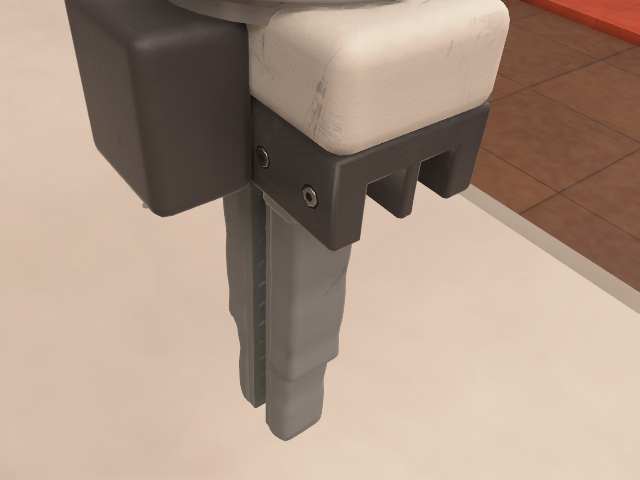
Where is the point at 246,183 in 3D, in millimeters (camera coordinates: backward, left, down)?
(-122, 15, -11)

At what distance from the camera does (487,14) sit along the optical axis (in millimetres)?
102

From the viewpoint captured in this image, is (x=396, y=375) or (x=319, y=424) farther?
(x=396, y=375)

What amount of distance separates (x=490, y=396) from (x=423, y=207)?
0.153 m

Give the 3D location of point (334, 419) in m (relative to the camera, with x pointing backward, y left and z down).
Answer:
(-0.284, -0.007, 0.084)

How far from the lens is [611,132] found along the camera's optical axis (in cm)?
212.5

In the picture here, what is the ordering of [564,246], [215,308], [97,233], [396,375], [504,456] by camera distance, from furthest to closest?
[564,246]
[97,233]
[215,308]
[396,375]
[504,456]

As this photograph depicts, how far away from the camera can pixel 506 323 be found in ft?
1.105

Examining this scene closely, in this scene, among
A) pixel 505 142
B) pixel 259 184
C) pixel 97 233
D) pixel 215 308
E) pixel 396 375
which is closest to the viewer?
pixel 259 184

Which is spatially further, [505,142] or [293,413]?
[505,142]

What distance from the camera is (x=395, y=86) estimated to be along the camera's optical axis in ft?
0.312

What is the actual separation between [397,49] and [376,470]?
8.55 inches

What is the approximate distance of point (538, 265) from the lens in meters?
0.376

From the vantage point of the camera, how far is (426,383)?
30.3 centimetres

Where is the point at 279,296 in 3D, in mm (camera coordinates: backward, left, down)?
(-159, 11, 15)

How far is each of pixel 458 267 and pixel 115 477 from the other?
22.1 cm

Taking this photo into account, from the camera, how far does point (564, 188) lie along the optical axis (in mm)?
1841

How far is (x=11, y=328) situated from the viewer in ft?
1.029

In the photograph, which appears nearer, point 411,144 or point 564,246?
point 411,144

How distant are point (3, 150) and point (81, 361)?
215 mm

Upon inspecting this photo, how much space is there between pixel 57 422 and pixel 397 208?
22.3 centimetres

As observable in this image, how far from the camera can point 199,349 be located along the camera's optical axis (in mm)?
310

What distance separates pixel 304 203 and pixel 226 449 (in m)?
0.190
